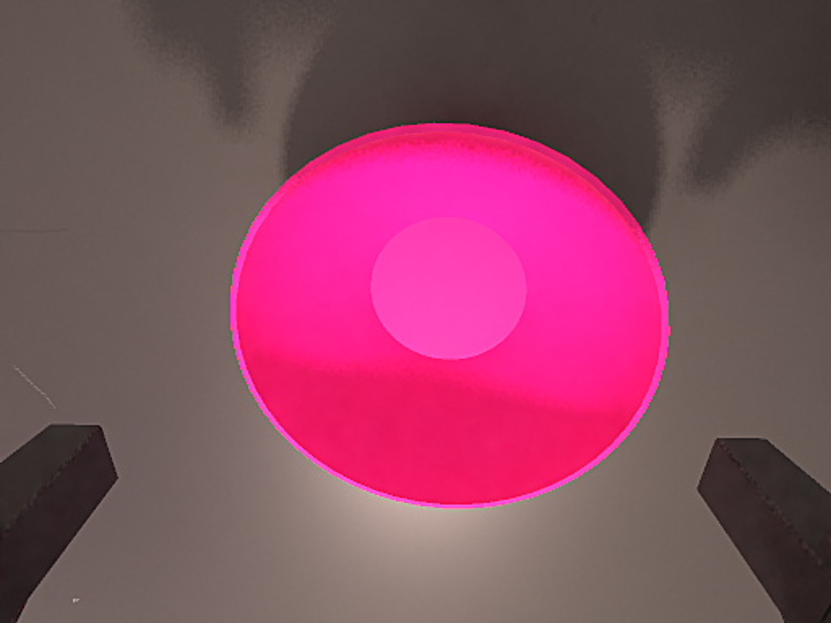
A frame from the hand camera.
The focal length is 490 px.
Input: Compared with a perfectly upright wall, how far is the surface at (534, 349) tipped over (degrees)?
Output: 50
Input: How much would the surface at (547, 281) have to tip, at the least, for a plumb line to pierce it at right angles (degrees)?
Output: 39
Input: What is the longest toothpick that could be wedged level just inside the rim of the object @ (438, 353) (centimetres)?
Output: 9
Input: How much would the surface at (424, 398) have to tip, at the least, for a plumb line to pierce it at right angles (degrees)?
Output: 42
